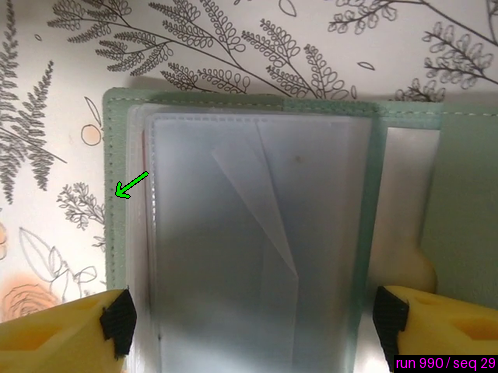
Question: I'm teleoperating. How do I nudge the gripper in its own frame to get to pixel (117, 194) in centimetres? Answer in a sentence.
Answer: The displacement from the fingertips to pixel (117, 194) in the end-effector frame is 5 centimetres left, 2 centimetres up and 3 centimetres forward.

